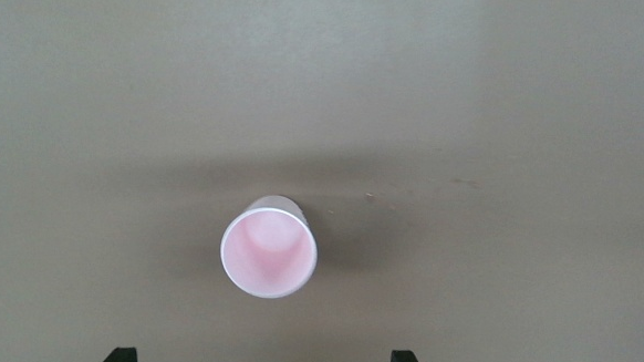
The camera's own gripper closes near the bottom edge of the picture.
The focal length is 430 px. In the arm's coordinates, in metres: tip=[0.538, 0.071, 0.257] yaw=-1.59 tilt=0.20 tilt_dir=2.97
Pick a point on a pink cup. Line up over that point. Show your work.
Pink cup: pixel (269, 247)
Spot straight below the gripper: (291, 183)
Error right in the picture ≈ -0.022 m
Error up in the picture ≈ -0.063 m
Picture right, in the arm's axes = (cos(yaw), sin(yaw)) = (cos(-1.59), sin(-1.59)) = (-0.019, -1.000)
Picture up, in the arm's axes = (-sin(yaw), cos(yaw)) = (1.000, -0.019)
Move = error right · picture right + error up · picture up = -0.022 · (-0.019, -1.000) + (-0.063) · (1.000, -0.019) = (-0.063, 0.023) m
Goal = tip + move = (0.538, 0.071) + (-0.063, 0.023) = (0.475, 0.094) m
Length of the move = √((-0.063)² + 0.023²) = 0.067 m
Already lined up (within 0.02 m)? 0.067 ≥ 0.02, so no
